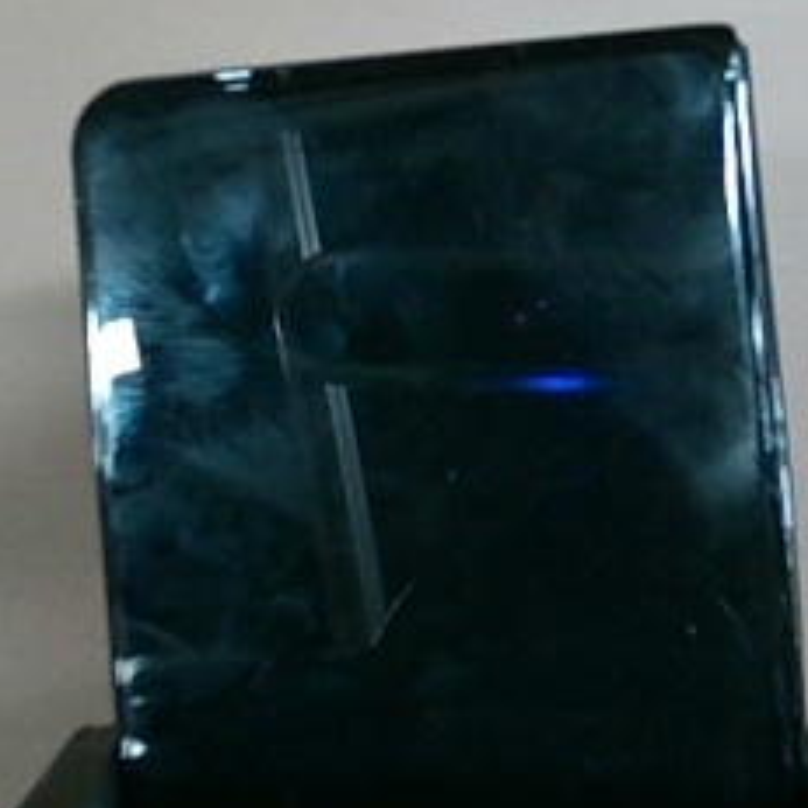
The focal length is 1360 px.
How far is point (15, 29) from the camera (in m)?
0.254
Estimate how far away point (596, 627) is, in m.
0.138
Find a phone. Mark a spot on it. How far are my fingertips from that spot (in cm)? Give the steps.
Where the fingertips would meet: pixel (482, 769), depth ≈ 16.4 cm
Phone: pixel (442, 459), depth ≈ 13.8 cm
Forward = object depth - fingertip depth = 13.8 - 16.4 = -2.6 cm
Right of the fingertips ≈ -0.2 cm
Down from the fingertips ≈ -4.2 cm
Distance = sqrt(forward^2 + right^2 + down^2) = sqrt((-2.6)^2 + (-0.2)^2 + (-4.2)^2) = 4.9 cm
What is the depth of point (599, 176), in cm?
13.8
